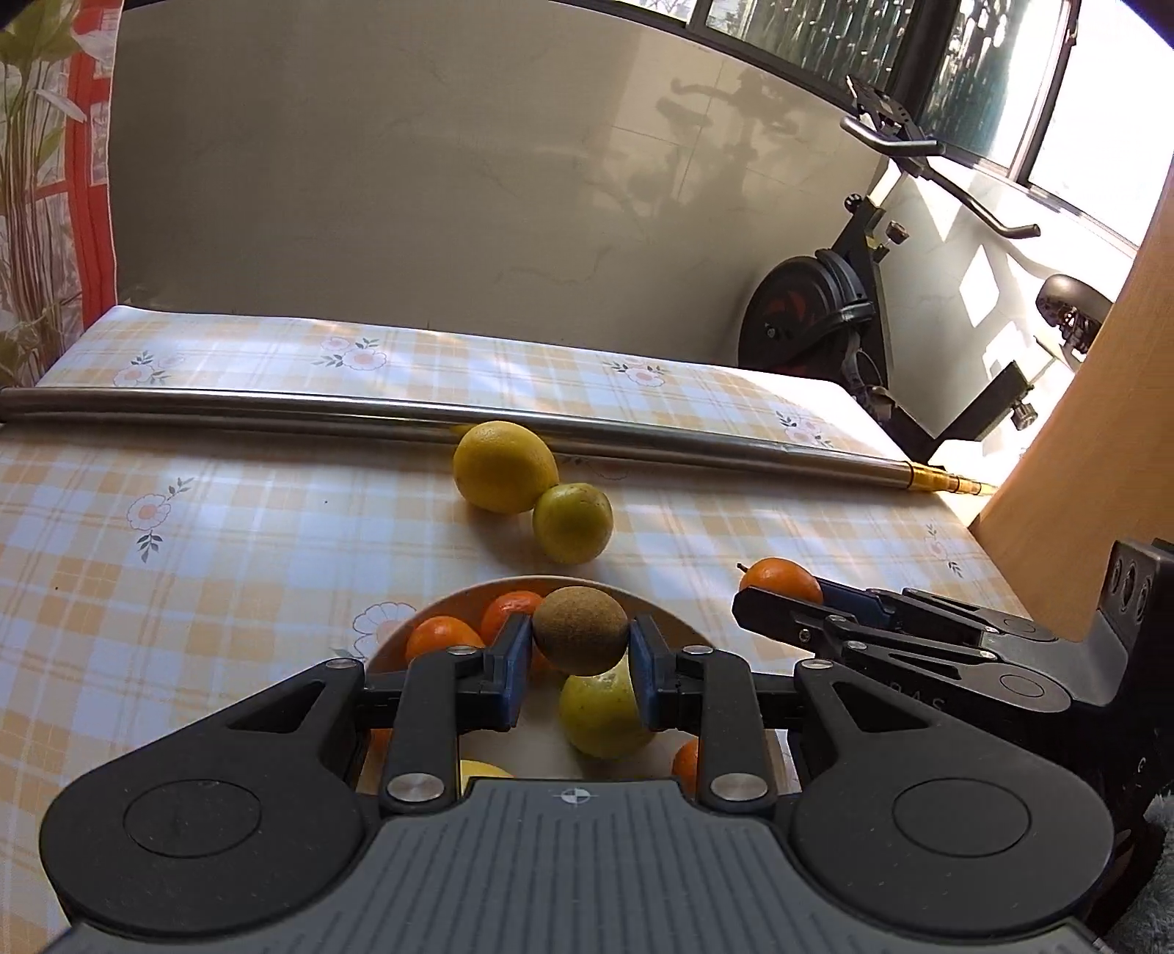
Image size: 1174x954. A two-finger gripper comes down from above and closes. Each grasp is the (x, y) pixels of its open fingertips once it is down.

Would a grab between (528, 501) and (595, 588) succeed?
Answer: Yes

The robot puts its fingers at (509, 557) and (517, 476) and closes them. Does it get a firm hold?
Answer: No

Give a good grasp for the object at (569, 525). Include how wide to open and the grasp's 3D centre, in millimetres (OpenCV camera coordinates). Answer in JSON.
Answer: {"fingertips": [[504, 528], [629, 546]], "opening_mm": 75, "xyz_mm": [-6, 24, 320]}

